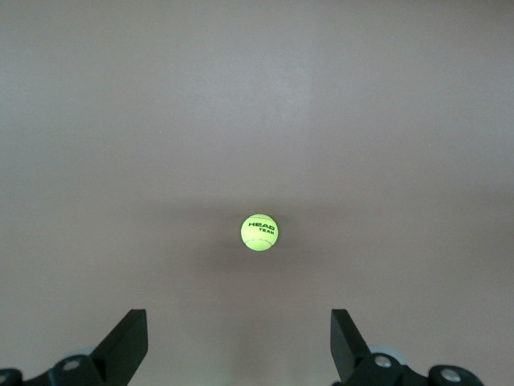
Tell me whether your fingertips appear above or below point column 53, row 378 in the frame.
above
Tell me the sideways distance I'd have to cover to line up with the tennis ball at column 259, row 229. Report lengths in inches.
right: 0.4in
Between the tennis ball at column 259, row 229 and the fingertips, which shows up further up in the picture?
the tennis ball at column 259, row 229
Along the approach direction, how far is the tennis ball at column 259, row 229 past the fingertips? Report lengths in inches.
14.7in
